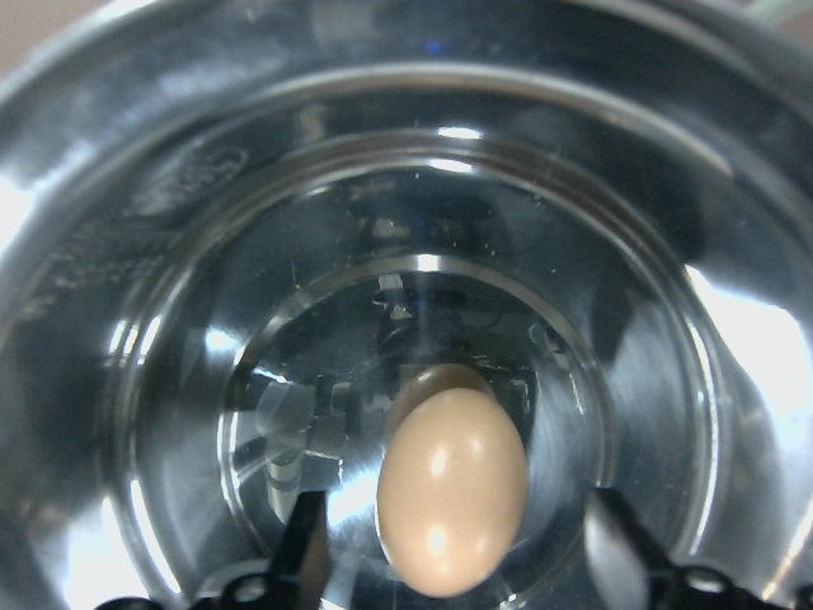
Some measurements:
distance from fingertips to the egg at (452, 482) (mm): 14
